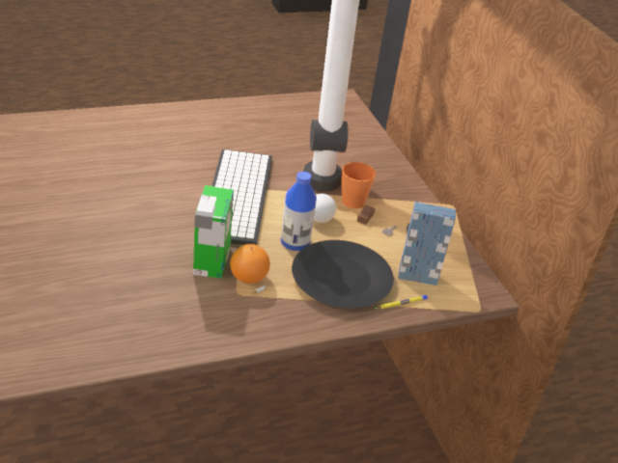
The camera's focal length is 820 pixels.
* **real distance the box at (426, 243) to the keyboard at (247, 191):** 0.47 m
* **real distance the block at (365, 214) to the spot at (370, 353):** 0.98 m
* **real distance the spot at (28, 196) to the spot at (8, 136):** 0.26 m
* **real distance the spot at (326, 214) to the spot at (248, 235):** 0.19 m
